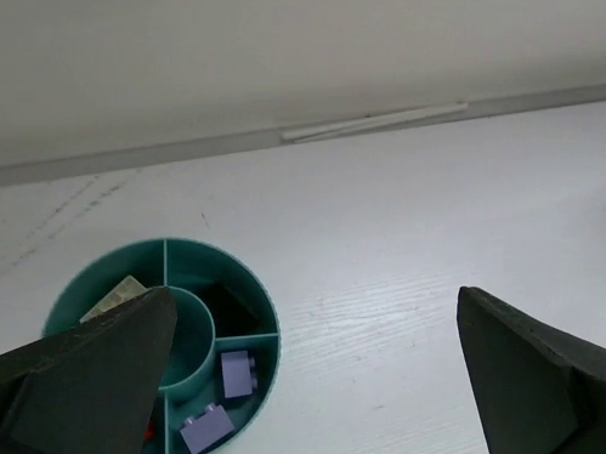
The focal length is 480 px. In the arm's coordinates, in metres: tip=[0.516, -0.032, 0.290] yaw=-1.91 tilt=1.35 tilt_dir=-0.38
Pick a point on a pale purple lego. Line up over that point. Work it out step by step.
Pale purple lego: pixel (202, 432)
Going straight down, the gripper lands at: (262, 395)
Gap right in the picture ≈ -0.037 m
Gap up in the picture ≈ -0.024 m
Picture right, in the arm's axes = (cos(yaw), sin(yaw)) = (cos(-1.91), sin(-1.91)) = (-0.333, -0.943)
Picture up, in the arm's axes = (-sin(yaw), cos(yaw)) = (0.943, -0.333)
Move = gap right * picture right + gap up * picture up = -0.037 * (-0.333, -0.943) + (-0.024) * (0.943, -0.333) = (-0.010, 0.043) m
Goal = tip + move = (0.516, -0.032) + (-0.010, 0.043) = (0.506, 0.011) m
Distance to move = sqrt((-0.010)^2 + 0.043^2) = 0.044 m
Lined up already (within 0.02 m)? 0.044 >= 0.02, so no
